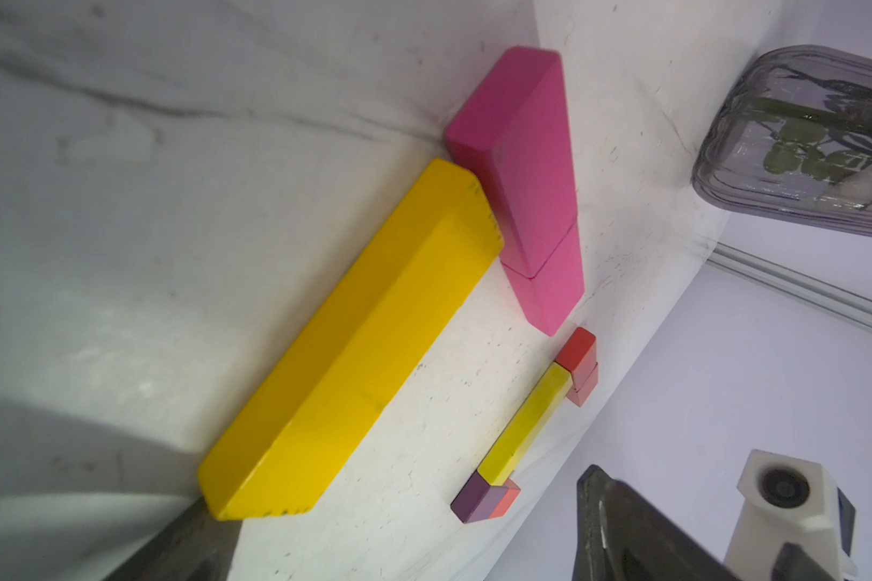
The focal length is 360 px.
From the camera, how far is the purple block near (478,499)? 23.9 centimeters
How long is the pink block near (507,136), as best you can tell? 6.1 centimeters
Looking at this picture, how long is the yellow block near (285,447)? 9.0 centimeters
